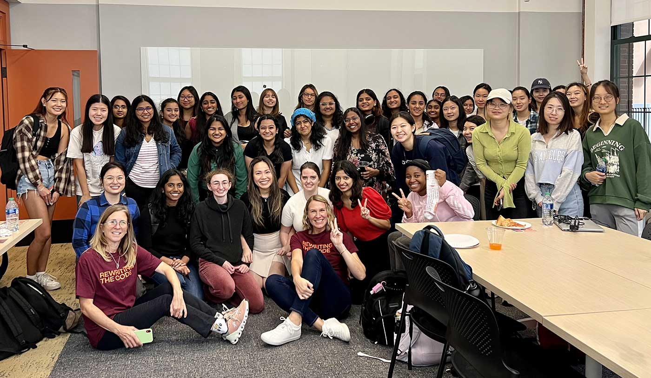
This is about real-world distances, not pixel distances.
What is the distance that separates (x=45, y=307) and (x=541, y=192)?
134 inches

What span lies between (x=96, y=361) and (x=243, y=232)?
131cm

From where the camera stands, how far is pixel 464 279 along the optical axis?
82.7 inches

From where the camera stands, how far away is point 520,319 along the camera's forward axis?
339 cm

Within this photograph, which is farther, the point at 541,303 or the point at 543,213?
the point at 543,213

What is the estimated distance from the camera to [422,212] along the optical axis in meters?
3.51

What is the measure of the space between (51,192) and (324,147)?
220 centimetres

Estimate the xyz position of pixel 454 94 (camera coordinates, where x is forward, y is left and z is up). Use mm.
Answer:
(6996, -1687, 1237)

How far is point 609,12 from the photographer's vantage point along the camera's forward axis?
6.84 metres

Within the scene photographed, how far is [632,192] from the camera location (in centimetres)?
366

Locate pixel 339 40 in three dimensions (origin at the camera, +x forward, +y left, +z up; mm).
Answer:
(6770, -174, 1879)

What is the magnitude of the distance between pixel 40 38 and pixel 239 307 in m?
4.71

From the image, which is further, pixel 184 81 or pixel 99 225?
pixel 184 81

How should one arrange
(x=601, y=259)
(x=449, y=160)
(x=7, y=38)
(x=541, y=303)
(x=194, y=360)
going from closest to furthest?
(x=541, y=303) → (x=601, y=259) → (x=194, y=360) → (x=449, y=160) → (x=7, y=38)

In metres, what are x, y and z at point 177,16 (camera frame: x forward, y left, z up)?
(6.39, 1.76, 2.07)

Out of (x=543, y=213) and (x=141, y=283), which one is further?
(x=141, y=283)

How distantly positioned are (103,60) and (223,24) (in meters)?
1.46

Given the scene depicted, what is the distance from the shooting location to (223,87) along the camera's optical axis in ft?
21.5

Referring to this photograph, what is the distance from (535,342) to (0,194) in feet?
18.8

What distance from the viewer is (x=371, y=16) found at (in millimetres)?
6805

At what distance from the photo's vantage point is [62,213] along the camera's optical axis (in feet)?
20.6

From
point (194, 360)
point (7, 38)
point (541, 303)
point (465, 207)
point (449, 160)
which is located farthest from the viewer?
point (7, 38)

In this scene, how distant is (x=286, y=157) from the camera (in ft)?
14.4
